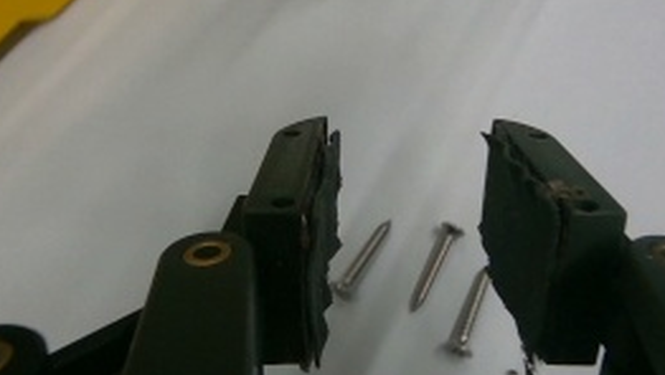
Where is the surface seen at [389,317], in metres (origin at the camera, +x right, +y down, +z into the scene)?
(0.015, 0.033, 0.143)

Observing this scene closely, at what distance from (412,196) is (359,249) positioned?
22 mm

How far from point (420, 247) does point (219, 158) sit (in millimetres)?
62

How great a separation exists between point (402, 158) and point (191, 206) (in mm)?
61

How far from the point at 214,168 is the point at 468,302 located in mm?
79

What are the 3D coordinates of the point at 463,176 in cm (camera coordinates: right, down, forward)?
(3.8, -0.3, 15.8)

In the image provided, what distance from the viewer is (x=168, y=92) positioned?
0.551 feet

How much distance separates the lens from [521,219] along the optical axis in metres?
0.086

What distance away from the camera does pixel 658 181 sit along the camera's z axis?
0.519 feet

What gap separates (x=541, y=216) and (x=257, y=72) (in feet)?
0.374

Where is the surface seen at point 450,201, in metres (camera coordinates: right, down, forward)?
(0.033, 0.004, 0.155)

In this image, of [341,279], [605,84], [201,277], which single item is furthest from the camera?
[605,84]

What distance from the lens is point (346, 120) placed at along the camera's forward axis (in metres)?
0.165

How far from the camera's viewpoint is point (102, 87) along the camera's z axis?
0.169 m

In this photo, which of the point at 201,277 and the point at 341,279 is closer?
the point at 201,277

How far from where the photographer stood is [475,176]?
15.8 centimetres

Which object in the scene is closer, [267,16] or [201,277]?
[201,277]

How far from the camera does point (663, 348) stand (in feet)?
0.194

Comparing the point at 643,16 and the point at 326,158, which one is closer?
the point at 326,158

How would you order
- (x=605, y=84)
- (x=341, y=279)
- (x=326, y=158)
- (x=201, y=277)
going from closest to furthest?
(x=201, y=277)
(x=326, y=158)
(x=341, y=279)
(x=605, y=84)

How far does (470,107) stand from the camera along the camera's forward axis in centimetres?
16.6

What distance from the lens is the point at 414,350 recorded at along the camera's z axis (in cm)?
14.0

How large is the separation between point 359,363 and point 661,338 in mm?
88
